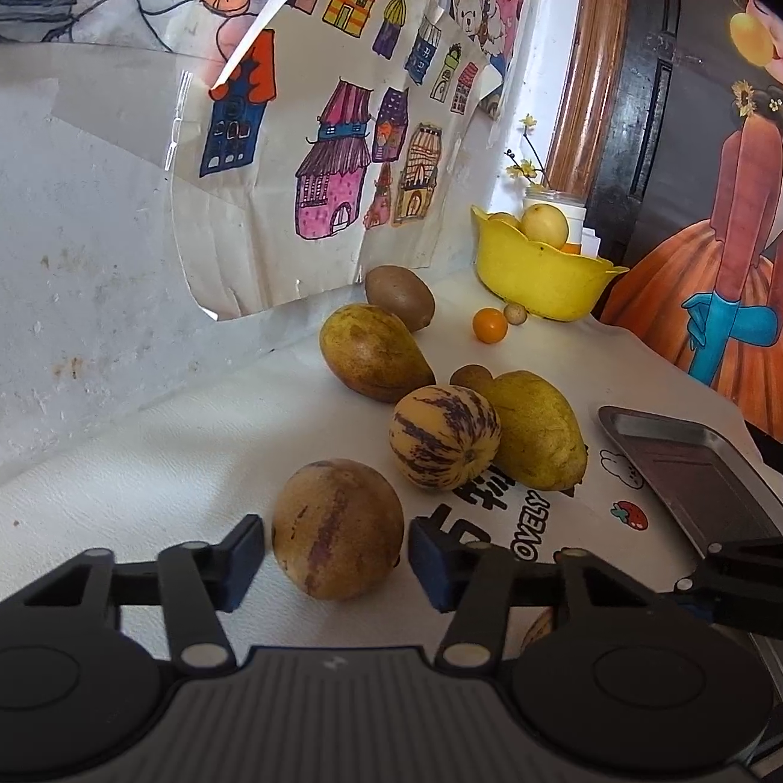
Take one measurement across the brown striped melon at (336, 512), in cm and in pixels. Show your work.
Real size ≈ 4.9 cm
Endpoints: (336, 459), (336, 601)
Apparent size = 601 - 459 = 142 px
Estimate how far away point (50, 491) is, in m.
0.160
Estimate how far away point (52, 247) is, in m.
0.140
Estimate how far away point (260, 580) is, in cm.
15.6
